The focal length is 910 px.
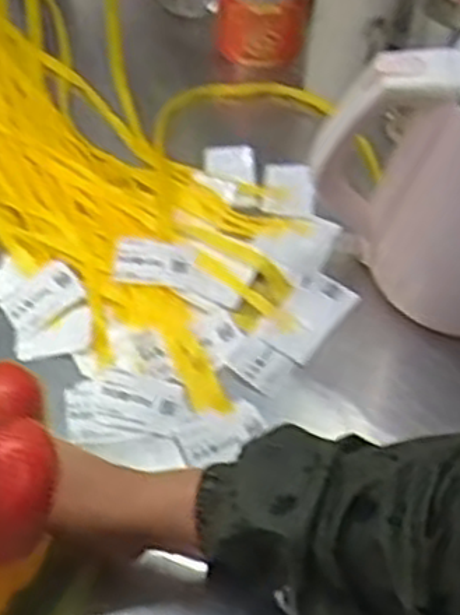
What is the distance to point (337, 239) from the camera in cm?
74.9

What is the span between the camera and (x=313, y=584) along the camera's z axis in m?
0.480

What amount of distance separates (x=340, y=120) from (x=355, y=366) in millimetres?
191

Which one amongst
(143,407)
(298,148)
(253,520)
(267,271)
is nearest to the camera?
(253,520)

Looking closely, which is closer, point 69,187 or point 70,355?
point 70,355

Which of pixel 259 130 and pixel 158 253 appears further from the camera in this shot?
pixel 259 130

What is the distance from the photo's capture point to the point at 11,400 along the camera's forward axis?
40.7cm

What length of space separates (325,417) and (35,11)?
1.833 feet

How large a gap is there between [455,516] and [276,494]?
8.9 centimetres

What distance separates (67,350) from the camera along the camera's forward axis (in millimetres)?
690

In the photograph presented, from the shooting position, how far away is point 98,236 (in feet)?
2.472

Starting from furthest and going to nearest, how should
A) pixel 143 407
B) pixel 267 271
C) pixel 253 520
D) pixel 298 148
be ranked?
1. pixel 298 148
2. pixel 267 271
3. pixel 143 407
4. pixel 253 520

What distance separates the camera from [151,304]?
2.307 feet

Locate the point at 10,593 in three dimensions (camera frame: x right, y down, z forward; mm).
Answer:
(-116, 152, 475)

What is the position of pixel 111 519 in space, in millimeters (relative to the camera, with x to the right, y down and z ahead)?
(-68, 121, 518)

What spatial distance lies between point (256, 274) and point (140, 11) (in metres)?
0.443

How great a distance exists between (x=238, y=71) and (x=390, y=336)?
318 millimetres

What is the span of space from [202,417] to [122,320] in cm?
9.9

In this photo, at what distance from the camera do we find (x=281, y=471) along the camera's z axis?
19.83 inches

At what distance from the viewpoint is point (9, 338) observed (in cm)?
70.0

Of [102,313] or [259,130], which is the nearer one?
[102,313]

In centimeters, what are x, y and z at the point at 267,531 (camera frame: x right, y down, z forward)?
(1.9, 11.4, 47.3)

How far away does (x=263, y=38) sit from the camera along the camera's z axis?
86.6 cm
